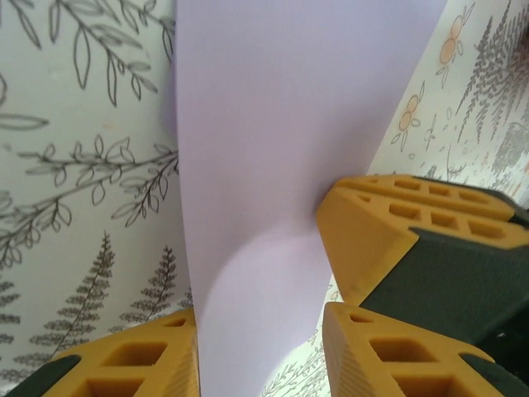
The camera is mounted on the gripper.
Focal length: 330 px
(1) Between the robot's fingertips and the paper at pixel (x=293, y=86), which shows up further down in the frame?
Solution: the robot's fingertips
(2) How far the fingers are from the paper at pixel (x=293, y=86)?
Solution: 6.8 cm
